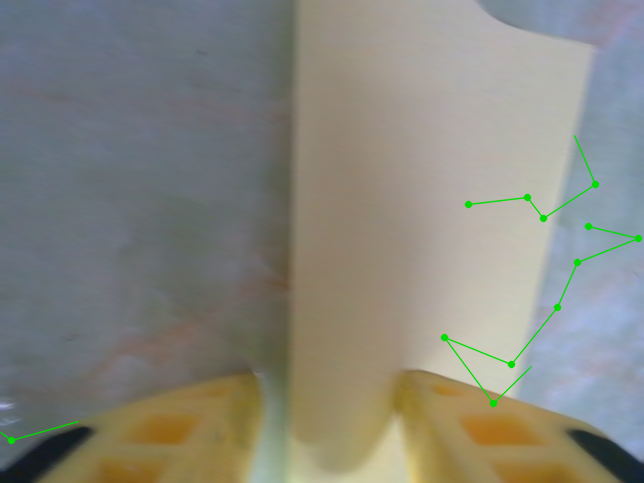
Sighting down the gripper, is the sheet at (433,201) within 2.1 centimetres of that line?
Nope.
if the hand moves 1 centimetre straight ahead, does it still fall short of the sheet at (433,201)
Yep.
